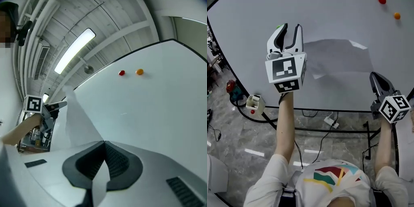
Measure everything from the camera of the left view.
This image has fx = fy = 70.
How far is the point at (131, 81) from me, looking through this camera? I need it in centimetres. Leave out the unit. 24.3
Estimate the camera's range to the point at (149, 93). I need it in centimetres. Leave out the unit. 17.8
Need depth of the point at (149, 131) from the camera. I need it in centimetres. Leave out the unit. 13.8
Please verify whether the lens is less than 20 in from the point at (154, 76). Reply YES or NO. YES
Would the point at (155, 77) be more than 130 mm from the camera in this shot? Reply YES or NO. YES
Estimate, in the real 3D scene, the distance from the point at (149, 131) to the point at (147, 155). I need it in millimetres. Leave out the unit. 63
